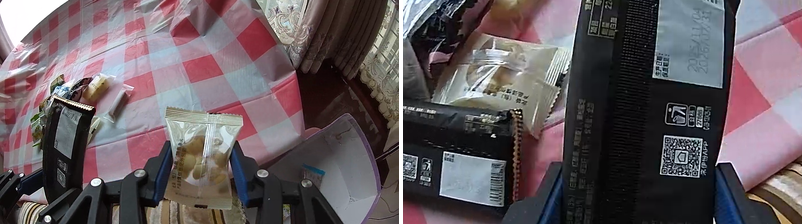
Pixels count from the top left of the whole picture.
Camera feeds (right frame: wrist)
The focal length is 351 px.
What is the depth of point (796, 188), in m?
0.17
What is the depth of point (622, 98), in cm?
10.8
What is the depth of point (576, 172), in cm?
10.2
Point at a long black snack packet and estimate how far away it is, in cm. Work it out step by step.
Position in the image: (646, 120)
Opposite edges: (564, 131), (719, 150)
Size in the image = √((719 - 564)² + (150 - 131)²) = 156 px
True size ≈ 4.9 cm
Depth = focal length · true size / size in the image = 351 · 4.9 / 156 = 11.0 cm
